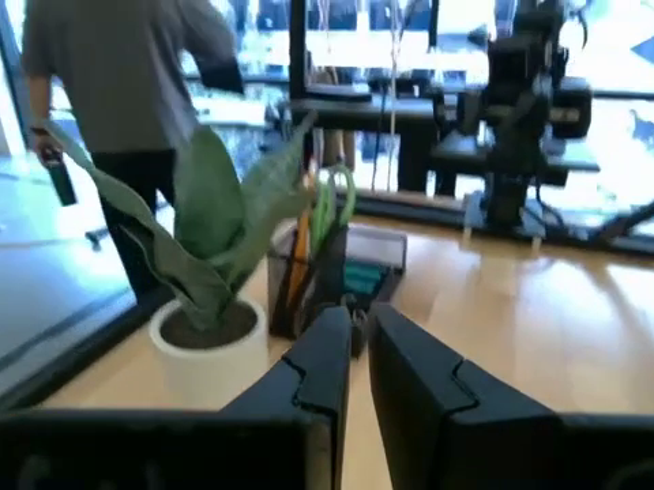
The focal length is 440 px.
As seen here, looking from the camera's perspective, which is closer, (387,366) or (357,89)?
(387,366)

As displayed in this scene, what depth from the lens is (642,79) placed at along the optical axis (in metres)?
2.65

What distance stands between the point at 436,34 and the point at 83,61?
910mm

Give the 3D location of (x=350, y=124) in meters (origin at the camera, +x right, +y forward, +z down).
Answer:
(0.057, 1.075, -0.292)

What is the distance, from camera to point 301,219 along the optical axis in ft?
1.52

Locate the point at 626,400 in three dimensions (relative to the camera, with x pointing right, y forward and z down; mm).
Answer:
(263, 389, 138)

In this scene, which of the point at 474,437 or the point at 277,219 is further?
the point at 277,219

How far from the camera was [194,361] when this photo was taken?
1.049ft

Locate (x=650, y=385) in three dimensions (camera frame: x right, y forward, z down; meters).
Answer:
(0.299, 0.409, 0.131)

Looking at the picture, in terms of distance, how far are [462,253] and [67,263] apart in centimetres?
234.3

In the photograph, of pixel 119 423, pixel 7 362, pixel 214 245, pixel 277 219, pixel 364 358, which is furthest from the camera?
pixel 7 362

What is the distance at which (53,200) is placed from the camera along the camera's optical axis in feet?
10.49

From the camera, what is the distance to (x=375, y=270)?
1.905ft

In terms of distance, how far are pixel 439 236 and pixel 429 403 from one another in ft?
2.24

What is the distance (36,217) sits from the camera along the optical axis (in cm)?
290.9

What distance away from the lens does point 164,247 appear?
284 millimetres

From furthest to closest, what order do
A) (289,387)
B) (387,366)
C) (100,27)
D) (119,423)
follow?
1. (100,27)
2. (387,366)
3. (289,387)
4. (119,423)

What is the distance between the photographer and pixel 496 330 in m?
0.48

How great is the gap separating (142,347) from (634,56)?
10.504ft

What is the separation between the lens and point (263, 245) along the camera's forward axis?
0.31 m

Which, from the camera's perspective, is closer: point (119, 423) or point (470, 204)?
point (119, 423)

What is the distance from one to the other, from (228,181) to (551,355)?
1.194 feet

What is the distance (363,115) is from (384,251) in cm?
55.5
